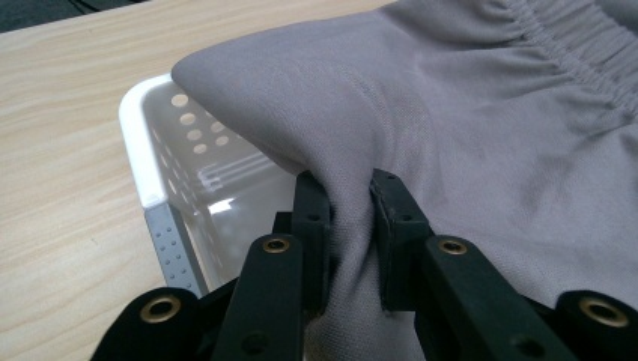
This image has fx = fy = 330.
[request] Which is the closer of the two, the surface at (288, 256) or the surface at (250, 26)?
a) the surface at (288, 256) b) the surface at (250, 26)
[reply] a)
[request] What's the distance from my viewpoint to the surface at (580, 215)?
a) 14.0 centimetres b) 5.4 centimetres c) 3.4 centimetres d) 8.7 centimetres
[reply] a)
[request] i need the depth for the surface at (282, 173)
a) 48.2 centimetres b) 23.7 centimetres
[reply] b)
